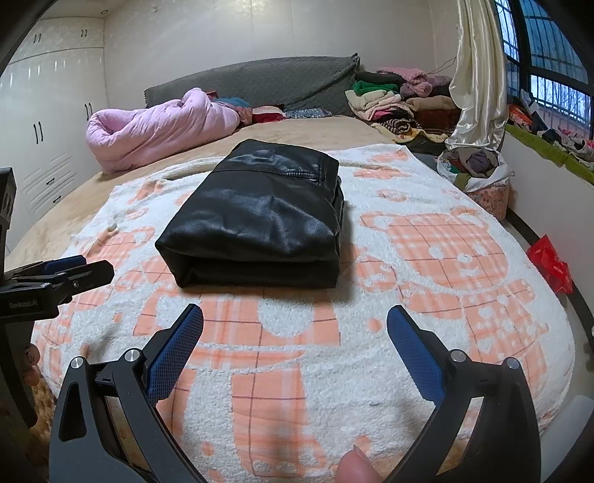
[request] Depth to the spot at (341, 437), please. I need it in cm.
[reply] 12.8
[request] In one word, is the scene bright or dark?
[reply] Bright
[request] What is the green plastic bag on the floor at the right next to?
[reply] The plastic bag on the floor is red, not green, and it is next to the wall.
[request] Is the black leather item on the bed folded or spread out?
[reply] The black leather item is folded.
